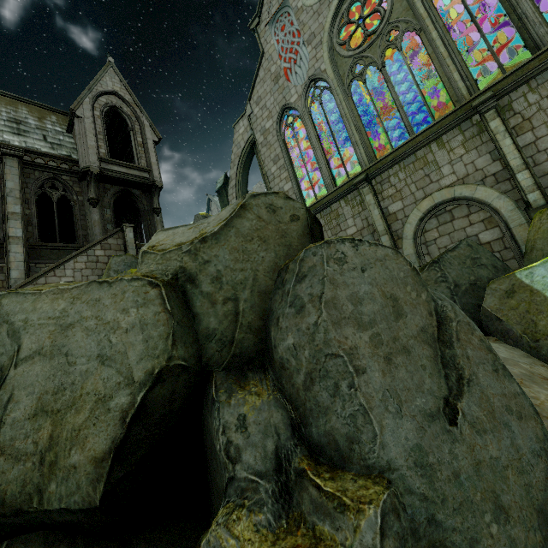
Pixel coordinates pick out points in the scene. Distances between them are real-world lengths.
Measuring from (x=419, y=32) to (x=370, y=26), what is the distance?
14.8 meters

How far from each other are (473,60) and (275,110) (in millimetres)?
20916

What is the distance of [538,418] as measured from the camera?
233cm

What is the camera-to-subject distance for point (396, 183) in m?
12.2

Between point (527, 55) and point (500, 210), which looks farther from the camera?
point (527, 55)

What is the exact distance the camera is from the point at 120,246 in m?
14.2

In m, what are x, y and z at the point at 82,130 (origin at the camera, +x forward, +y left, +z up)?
(16.52, 11.54, 8.64)

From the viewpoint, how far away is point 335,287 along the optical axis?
242 cm

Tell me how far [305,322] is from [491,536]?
6.26 feet

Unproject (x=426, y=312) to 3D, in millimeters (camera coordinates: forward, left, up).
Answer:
(2537, -1415, -361)

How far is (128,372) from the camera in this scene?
2314 millimetres

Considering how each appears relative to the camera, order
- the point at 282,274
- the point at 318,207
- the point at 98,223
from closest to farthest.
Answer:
the point at 282,274
the point at 318,207
the point at 98,223

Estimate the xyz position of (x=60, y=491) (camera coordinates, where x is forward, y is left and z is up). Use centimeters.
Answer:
(211, 164, -168)

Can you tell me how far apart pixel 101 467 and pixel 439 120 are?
45.3 ft

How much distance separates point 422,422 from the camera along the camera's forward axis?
212 centimetres

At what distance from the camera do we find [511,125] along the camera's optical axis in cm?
947

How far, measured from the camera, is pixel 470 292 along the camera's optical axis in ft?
25.6

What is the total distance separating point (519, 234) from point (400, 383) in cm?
1042

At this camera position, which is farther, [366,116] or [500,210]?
[366,116]

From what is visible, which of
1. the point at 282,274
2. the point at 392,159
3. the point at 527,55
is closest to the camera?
the point at 282,274

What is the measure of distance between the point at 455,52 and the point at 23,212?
67.5 ft

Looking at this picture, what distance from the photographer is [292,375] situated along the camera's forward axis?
242 cm

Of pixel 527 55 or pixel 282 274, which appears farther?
pixel 527 55
